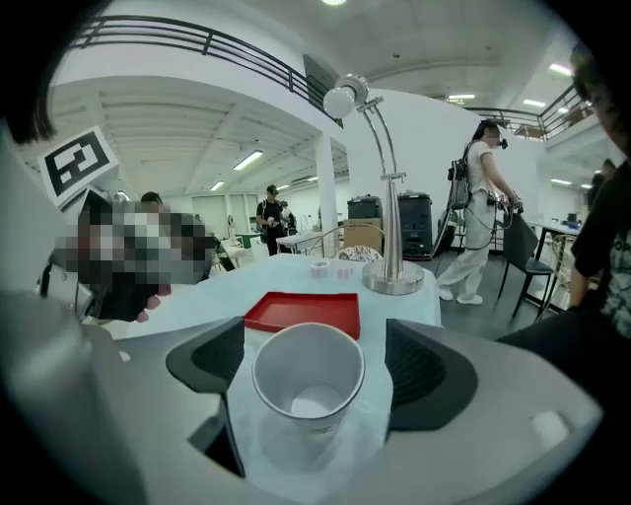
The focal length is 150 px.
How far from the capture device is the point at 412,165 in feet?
7.199

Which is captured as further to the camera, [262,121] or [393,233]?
[262,121]

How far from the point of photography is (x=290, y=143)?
118.16 inches

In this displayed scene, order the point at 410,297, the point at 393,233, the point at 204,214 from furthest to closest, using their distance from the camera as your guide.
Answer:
the point at 204,214 → the point at 393,233 → the point at 410,297

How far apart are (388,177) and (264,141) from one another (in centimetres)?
349.6

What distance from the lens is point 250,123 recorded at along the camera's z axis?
200.4cm

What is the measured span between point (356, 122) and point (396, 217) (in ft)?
11.745

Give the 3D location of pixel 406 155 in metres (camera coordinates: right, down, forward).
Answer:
(1.689, -1.729, 2.204)

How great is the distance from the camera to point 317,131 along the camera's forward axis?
2.239 m

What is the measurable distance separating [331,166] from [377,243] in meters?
1.605

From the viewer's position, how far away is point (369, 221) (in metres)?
2.190

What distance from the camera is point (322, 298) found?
0.294 m

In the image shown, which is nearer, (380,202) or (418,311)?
(418,311)

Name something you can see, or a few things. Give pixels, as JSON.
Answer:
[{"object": "cup", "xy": [309, 380]}]

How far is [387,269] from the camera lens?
32.4 cm

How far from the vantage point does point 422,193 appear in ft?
6.041

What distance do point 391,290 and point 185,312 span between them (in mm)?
460

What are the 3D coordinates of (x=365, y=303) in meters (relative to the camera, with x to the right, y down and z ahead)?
(0.099, 0.103, 0.271)
